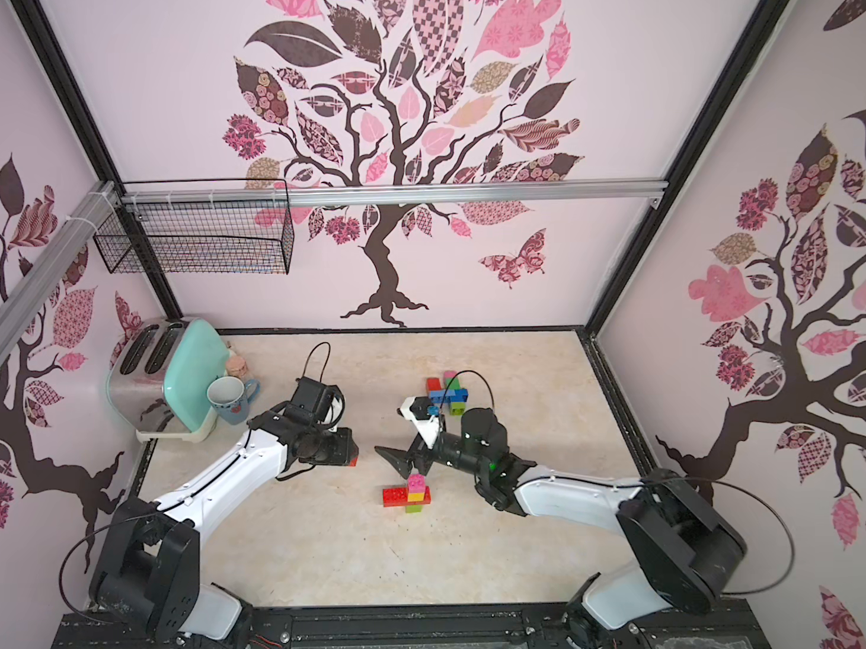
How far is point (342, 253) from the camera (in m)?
1.092
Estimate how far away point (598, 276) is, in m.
1.182
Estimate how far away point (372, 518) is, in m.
0.895
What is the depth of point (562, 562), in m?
0.834
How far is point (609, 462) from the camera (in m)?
0.973
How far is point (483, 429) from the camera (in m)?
0.659
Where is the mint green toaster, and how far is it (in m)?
(182, 357), 0.927 m
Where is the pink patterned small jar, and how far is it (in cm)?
(236, 366), 101.5 cm
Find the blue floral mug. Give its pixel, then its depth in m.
(229, 394), 1.005 m
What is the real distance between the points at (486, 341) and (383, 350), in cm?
29.3
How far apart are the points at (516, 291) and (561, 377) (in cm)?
26.4
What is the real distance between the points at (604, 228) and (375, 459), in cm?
79.8
